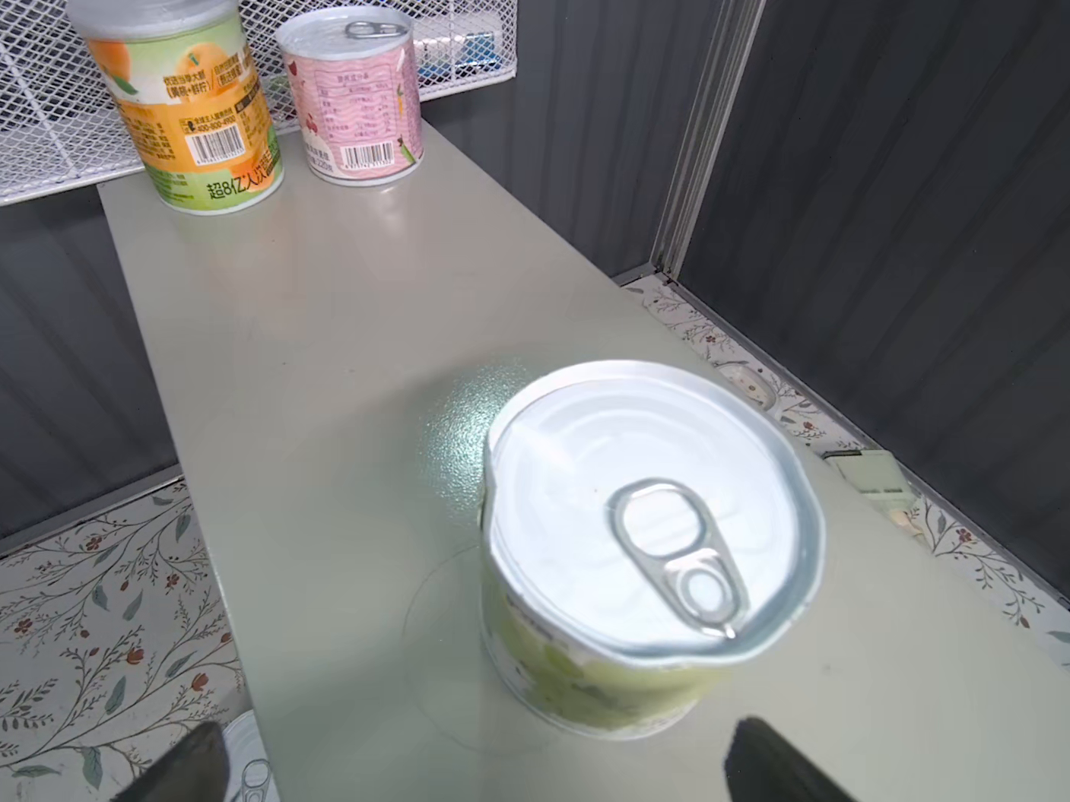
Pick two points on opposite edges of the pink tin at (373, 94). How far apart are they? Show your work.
Real size ≈ 6.8 cm
Opposite edges: (295, 100), (417, 91)
Size in the image = √((417 - 295)² + (100 - 91)²) = 122 px
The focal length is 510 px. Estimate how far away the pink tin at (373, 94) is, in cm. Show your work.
Depth = focal length × real size / size in the image = 510 × 6.8 / 122 = 28.4 cm
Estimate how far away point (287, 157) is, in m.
0.332
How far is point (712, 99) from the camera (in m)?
0.692
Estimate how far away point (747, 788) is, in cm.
8.9
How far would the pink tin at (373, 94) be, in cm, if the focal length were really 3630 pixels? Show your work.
Depth = focal length × real size / size in the image = 3630 × 6.8 / 122 = 202.3 cm
